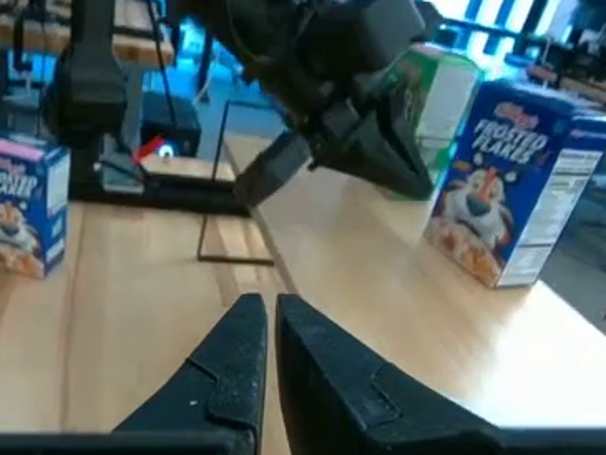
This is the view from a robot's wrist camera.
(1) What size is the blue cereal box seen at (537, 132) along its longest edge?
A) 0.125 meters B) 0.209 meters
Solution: A) 0.125 meters
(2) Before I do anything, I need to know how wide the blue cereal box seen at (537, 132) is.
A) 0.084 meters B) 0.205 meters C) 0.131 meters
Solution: A) 0.084 meters
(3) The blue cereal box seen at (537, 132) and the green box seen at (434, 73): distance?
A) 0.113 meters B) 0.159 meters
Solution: A) 0.113 meters
